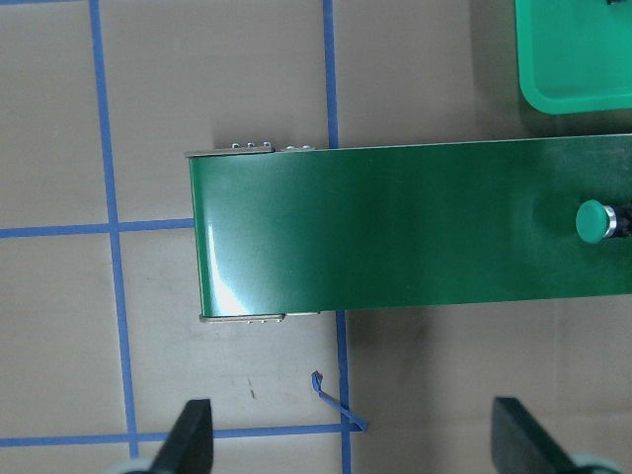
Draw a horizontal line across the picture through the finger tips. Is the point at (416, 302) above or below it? Above
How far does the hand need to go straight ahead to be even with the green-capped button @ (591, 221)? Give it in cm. 24.9 cm
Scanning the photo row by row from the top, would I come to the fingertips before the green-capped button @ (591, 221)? No
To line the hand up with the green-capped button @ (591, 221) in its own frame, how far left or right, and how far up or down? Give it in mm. Right by 229 mm and up by 47 mm
